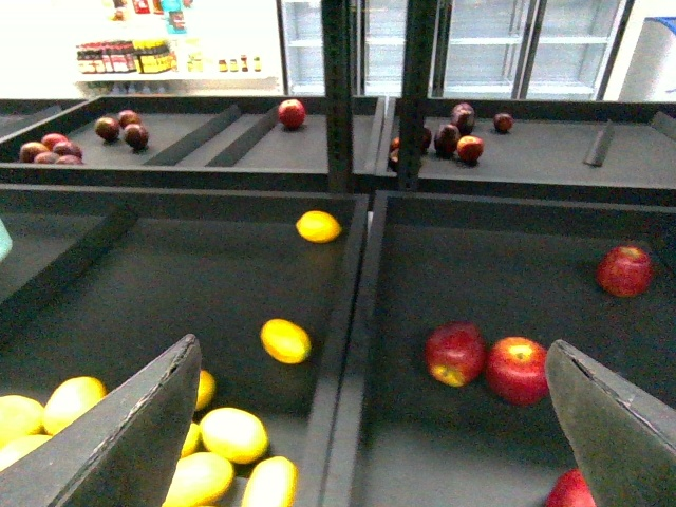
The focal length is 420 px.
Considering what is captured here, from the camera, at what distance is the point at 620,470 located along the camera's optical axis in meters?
0.08

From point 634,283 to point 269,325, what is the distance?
611 mm

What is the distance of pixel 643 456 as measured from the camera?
73mm

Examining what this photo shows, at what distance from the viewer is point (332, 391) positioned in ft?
1.60

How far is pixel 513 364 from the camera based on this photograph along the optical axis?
1.722ft

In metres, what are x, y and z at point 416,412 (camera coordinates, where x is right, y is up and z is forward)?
(0.101, -0.198, 0.540)

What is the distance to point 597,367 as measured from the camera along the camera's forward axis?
3.44 inches

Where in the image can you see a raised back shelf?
(212,169)

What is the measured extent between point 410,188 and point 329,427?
2.031 feet

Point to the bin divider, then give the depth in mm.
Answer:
(354, 349), 541 mm

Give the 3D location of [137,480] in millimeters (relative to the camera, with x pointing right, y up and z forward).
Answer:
(-36, -40, 74)

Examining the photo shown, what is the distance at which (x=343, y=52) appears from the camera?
0.78 meters

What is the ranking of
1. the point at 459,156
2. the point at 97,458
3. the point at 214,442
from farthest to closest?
the point at 459,156 > the point at 214,442 > the point at 97,458

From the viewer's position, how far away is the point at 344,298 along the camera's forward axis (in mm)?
629

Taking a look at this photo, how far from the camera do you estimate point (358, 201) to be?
90.7cm

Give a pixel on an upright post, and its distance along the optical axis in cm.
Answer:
(339, 62), 78.7 cm

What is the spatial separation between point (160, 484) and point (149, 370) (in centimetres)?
2.3

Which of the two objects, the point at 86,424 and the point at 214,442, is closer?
the point at 86,424
